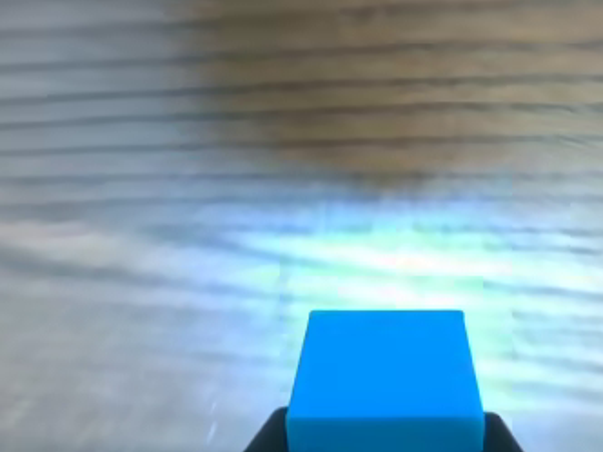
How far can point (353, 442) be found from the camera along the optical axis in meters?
0.077

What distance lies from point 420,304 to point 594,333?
0.167 ft

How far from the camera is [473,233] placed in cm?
15.4

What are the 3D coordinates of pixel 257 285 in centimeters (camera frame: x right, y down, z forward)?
(-1.2, 1.7, 16.8)

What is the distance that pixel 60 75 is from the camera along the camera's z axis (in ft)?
0.517

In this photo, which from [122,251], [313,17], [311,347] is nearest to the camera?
[311,347]

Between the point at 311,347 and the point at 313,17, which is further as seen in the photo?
the point at 313,17

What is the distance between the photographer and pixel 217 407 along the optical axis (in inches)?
7.19

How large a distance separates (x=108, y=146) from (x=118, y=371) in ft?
0.220

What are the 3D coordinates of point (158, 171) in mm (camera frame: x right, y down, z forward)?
(-36, -14, 161)

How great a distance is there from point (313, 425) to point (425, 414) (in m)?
0.015

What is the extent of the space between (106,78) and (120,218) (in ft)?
0.117

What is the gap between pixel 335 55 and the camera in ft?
0.484

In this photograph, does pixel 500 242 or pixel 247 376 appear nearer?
pixel 500 242

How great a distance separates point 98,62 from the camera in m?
0.156

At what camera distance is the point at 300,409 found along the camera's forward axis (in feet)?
0.256

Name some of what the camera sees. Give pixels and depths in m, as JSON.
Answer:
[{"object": "blue cube", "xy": [382, 416], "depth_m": 0.075}]

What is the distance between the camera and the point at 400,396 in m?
0.079
